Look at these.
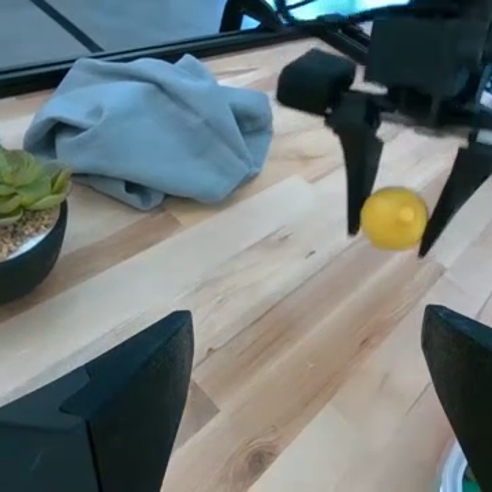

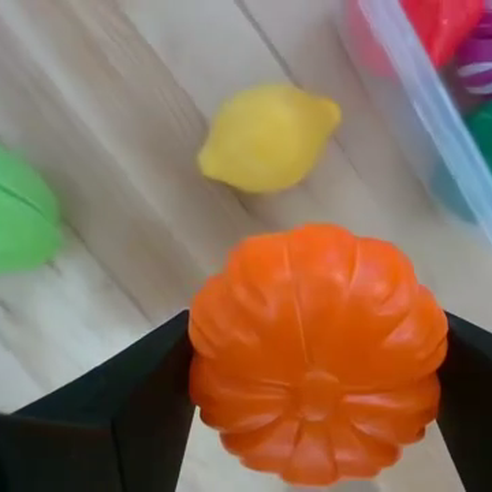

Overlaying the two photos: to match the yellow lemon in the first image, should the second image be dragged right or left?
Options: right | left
right
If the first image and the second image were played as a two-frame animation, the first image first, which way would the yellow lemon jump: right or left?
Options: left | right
left
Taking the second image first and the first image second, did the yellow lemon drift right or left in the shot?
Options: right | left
right
